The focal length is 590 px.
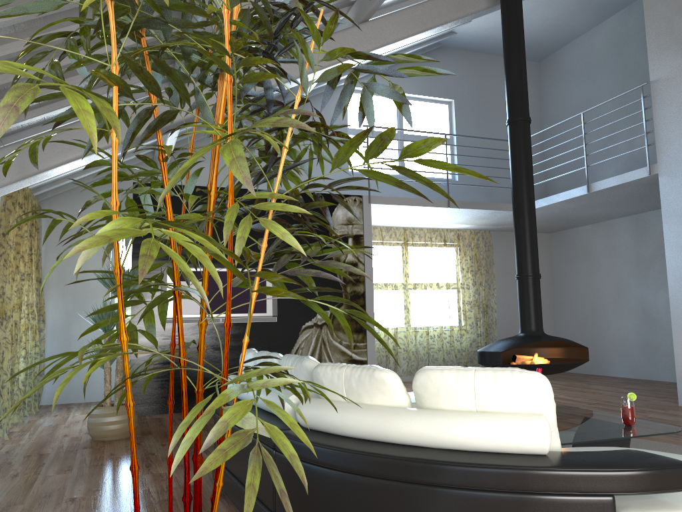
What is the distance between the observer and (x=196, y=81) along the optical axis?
145 cm

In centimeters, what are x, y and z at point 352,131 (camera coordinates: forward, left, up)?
(978, -19, 207)

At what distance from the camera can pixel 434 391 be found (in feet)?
6.72

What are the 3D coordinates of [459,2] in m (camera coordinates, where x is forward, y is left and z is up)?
(6.67, -1.33, 2.86)

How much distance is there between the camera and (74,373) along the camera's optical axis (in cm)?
110

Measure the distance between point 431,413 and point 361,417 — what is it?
0.28 metres

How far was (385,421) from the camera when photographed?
2.07 meters

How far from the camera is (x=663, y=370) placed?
8.57 meters

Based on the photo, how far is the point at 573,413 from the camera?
3.98m

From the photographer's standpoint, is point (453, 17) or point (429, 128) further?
point (429, 128)

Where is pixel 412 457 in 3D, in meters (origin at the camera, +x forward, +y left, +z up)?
(1.92, -0.23, -0.65)

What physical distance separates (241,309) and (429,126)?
524cm

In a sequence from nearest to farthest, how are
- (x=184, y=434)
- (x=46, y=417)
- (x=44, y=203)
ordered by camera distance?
1. (x=184, y=434)
2. (x=46, y=417)
3. (x=44, y=203)

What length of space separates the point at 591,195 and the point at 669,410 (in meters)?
2.86

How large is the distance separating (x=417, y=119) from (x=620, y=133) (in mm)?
3254

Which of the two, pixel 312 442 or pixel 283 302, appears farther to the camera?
pixel 283 302

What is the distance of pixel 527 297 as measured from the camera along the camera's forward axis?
590cm

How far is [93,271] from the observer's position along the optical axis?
1.31 meters

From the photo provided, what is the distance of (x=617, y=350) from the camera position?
937 centimetres

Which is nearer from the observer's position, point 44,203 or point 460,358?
point 44,203

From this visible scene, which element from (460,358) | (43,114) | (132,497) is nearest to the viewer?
(132,497)

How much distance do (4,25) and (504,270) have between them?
8.57 metres

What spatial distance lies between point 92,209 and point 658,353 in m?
8.34
